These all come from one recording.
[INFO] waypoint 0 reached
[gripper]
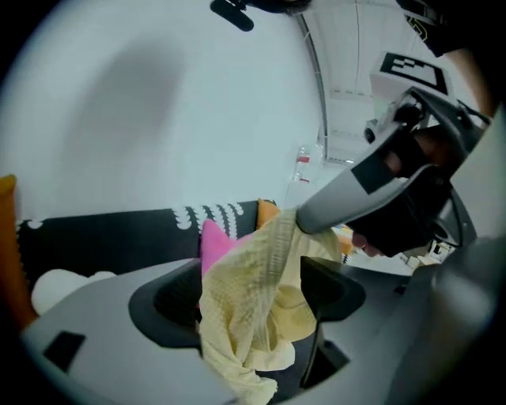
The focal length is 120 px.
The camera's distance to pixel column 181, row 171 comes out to 335 mm.
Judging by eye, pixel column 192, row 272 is 85 mm from the camera.
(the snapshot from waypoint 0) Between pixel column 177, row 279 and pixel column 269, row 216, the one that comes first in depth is pixel column 177, row 279.
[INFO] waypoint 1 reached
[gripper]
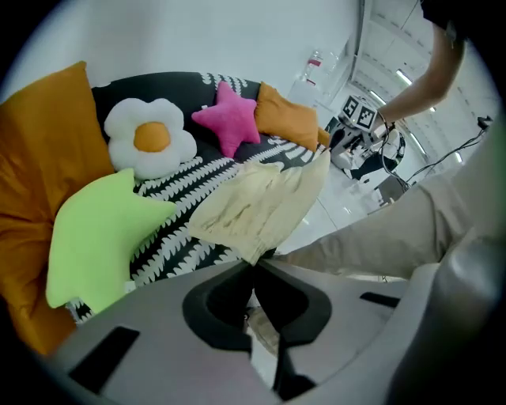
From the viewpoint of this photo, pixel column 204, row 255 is 253 mm away.
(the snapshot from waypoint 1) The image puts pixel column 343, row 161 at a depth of 1942 mm.
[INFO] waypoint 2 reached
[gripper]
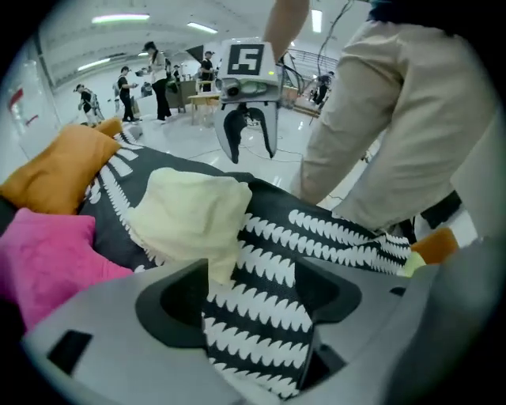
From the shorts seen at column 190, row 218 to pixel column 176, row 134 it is 2017 mm.
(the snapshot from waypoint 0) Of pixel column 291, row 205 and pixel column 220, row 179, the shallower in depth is pixel column 220, row 179.
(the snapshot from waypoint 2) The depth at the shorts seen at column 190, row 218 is 177 mm.
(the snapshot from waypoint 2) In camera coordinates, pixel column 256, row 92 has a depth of 152 mm.
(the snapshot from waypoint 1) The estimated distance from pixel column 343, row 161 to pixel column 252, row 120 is 2328 mm.
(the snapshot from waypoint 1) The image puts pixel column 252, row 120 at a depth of 496 mm.
